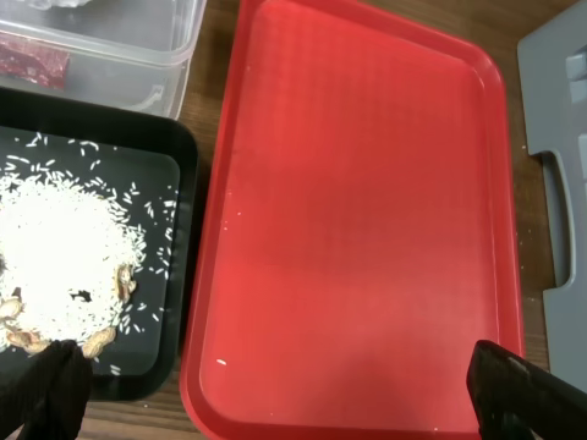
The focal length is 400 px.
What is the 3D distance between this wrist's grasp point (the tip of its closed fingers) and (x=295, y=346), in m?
0.22

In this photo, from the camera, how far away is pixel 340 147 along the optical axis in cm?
36.7

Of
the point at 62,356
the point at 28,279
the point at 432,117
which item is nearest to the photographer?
the point at 62,356

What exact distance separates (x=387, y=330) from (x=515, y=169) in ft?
0.79

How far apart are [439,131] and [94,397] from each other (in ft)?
1.24

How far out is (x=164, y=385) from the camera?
243 millimetres

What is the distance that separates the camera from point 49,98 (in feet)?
0.83

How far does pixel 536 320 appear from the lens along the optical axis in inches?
15.64

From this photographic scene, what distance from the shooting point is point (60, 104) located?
25.9cm

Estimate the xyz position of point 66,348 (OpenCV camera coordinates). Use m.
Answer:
(-0.050, 0.029, 0.085)

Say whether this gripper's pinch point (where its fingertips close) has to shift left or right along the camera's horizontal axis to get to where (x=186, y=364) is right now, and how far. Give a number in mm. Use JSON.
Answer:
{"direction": "left", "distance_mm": 69}

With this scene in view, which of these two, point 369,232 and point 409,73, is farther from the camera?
point 409,73

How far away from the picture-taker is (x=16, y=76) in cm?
27.6

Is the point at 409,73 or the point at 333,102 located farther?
the point at 409,73

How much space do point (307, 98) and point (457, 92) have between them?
180 mm

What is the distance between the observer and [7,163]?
10.62 inches

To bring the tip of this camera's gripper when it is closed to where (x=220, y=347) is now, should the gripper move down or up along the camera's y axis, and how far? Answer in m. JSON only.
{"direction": "down", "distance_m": 0.060}

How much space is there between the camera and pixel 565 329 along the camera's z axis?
384mm

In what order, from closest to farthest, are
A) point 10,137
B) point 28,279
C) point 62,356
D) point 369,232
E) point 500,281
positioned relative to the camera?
point 62,356
point 28,279
point 10,137
point 369,232
point 500,281

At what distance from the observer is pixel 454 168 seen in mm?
406

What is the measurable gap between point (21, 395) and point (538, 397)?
9.3 cm

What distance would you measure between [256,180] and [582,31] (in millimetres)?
376

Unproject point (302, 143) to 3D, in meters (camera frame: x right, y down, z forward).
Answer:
(0.008, -0.068, 0.355)

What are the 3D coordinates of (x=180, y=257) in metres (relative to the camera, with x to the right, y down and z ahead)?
(-0.081, 0.027, 0.280)

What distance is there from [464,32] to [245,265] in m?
0.38

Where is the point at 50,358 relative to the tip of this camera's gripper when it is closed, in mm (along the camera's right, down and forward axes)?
(-46, -5, -15)

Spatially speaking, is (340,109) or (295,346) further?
(340,109)
